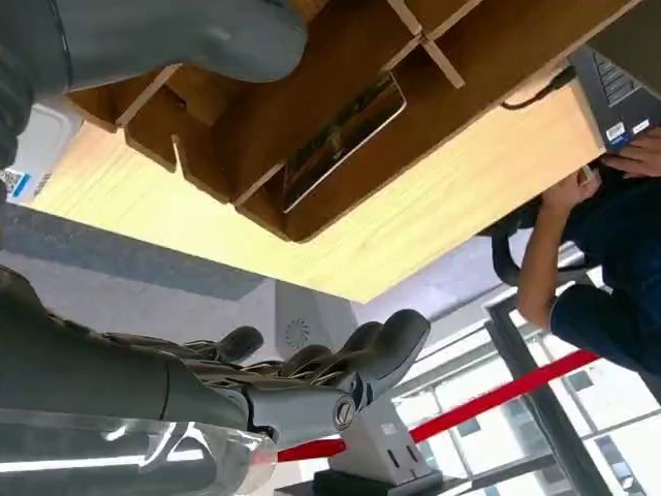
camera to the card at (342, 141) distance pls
Roughly 15.3 cm.
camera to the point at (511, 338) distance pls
Roughly 299.0 cm.
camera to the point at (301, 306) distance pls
Roughly 144.0 cm.
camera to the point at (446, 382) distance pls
Roughly 339.3 cm.
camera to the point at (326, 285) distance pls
Roughly 57.0 cm.
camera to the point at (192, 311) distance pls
Roughly 231.3 cm.
